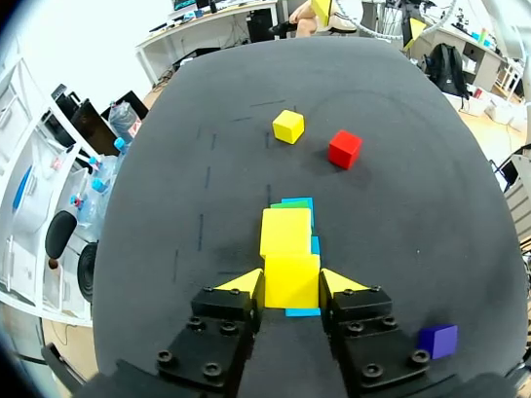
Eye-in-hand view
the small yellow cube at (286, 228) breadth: 3.0 centimetres
